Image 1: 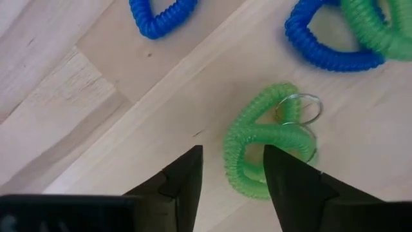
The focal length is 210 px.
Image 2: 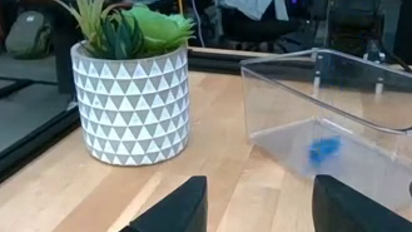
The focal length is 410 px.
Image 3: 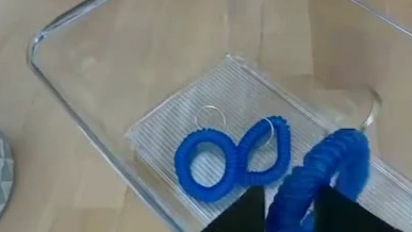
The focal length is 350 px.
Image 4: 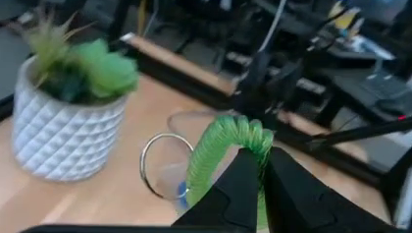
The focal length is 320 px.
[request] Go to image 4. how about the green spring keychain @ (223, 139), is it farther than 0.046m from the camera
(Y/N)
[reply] Y
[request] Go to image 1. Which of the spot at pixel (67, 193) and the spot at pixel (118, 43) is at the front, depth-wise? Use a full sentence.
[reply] Comparing the spot at pixel (67, 193) with the spot at pixel (118, 43), the nearer to the camera is the spot at pixel (118, 43).
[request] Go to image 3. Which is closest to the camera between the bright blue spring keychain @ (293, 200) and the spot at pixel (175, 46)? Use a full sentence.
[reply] Comparing the bright blue spring keychain @ (293, 200) with the spot at pixel (175, 46), the nearer to the camera is the bright blue spring keychain @ (293, 200).
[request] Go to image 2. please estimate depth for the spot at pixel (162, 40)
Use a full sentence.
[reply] The photo places the spot at pixel (162, 40) at a depth of 0.438m.
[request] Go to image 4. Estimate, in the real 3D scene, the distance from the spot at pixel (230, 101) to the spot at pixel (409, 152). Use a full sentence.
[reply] A string stretched from the spot at pixel (230, 101) to the spot at pixel (409, 152) would measure 0.418m.
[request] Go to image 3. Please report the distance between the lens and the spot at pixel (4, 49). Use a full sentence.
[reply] From the lens, the spot at pixel (4, 49) is about 0.351m away.
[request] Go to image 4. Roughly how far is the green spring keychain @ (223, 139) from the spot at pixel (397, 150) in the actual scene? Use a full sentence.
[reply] The distance of the green spring keychain @ (223, 139) from the spot at pixel (397, 150) is about 1.020m.
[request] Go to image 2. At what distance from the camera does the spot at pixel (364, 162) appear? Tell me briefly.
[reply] The depth of the spot at pixel (364, 162) is 0.368m.
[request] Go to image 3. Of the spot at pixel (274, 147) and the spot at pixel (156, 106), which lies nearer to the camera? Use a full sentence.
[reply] In the comparison between the spot at pixel (274, 147) and the spot at pixel (156, 106), the closer to the camera is the spot at pixel (274, 147).
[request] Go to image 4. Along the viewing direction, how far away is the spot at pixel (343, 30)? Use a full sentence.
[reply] The spot at pixel (343, 30) appears at a camera distance of 1.412m.
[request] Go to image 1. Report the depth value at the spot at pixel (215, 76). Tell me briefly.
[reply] The spot at pixel (215, 76) sits 0.120m from the camera.
